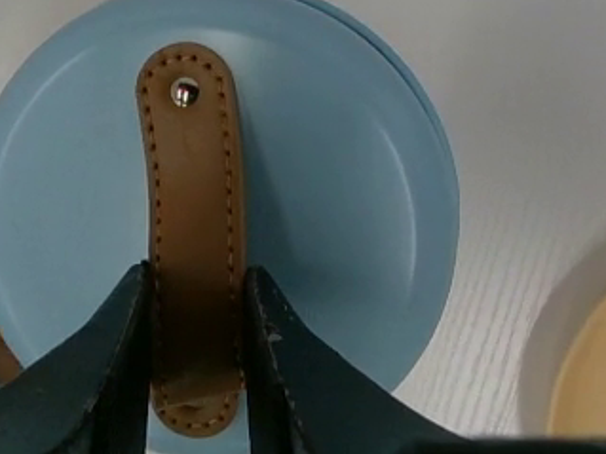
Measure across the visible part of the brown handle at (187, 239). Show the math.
Physical size: about 1.8 cm
Opposite edges: (150, 242), (243, 237)
Apparent size = sqrt((243 - 150)^2 + (242 - 237)^2) = 93 px
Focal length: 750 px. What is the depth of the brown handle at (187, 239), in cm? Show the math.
Depth = focal length * physical size / apparent size = 750 * 1.8 / 93 = 14.5 cm
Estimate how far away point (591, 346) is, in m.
0.34
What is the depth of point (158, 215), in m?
0.14
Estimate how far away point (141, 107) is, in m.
0.15
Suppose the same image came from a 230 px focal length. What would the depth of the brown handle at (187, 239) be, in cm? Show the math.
Depth = focal length * physical size / apparent size = 230 * 1.8 / 93 = 4.5 cm
